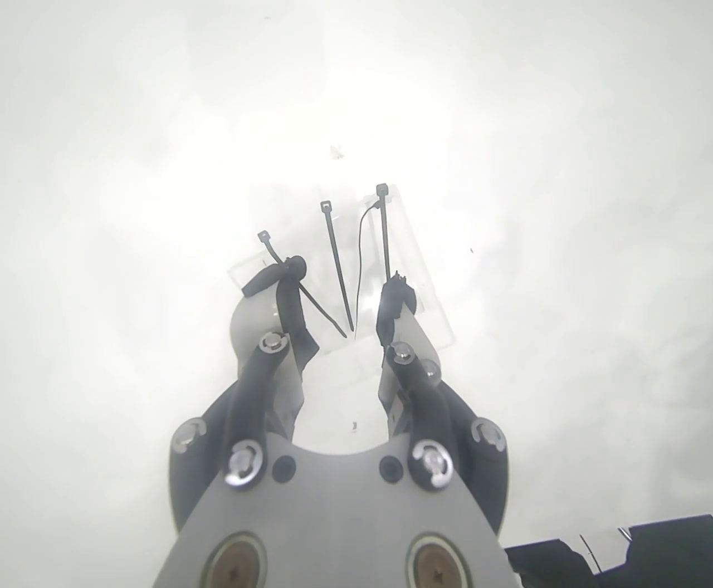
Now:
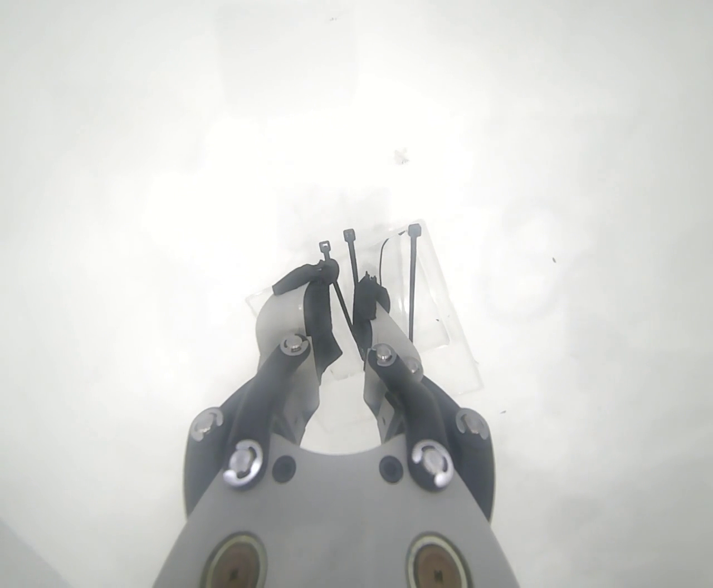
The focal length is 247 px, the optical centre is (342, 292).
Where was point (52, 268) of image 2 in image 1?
out of view
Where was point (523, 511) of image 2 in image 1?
hidden
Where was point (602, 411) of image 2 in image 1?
[517, 383]
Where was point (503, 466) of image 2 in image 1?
hidden
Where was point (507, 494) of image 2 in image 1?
hidden
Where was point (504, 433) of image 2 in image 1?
hidden
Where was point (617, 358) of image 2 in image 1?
[526, 337]
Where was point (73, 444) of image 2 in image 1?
out of view
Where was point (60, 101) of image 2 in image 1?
out of view
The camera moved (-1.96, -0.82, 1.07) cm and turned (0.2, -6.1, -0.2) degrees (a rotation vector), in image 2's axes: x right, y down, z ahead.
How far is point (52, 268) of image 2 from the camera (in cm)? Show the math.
Match in image 1: out of view, so can't triangulate
Depth ≈ 17.7 cm
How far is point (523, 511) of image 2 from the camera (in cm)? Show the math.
Match in image 1: hidden, so can't triangulate
Depth ≈ 20.7 cm
